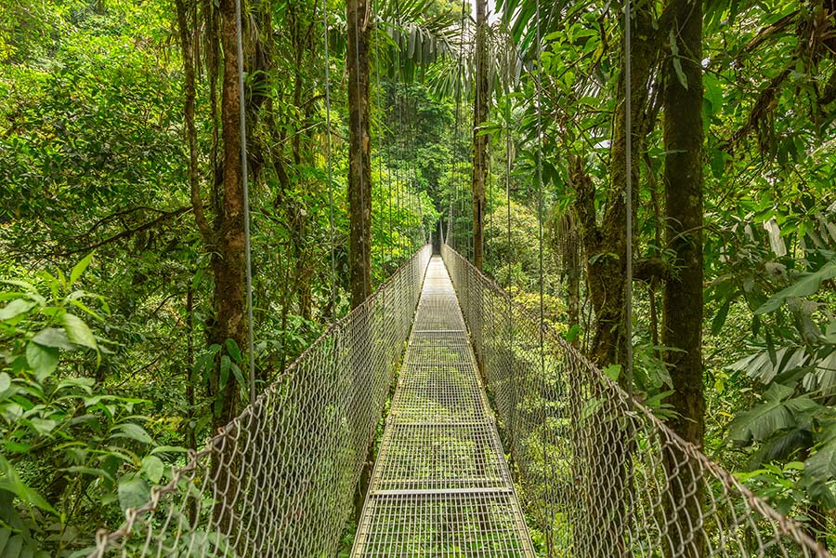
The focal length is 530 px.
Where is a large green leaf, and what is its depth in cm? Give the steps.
Position in the image: (770, 415)
Endpoints: (729, 436), (806, 397)
Size in the image = √((806 − 729)² + (436 − 397)²) = 86 px
True size ≈ 55.0 cm
Depth = focal length × true size ÷ size in the image = 530 × 55.0 ÷ 86 = 339.0 cm
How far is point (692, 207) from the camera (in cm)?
474.8
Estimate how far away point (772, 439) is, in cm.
336.5
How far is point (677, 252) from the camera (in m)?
4.723
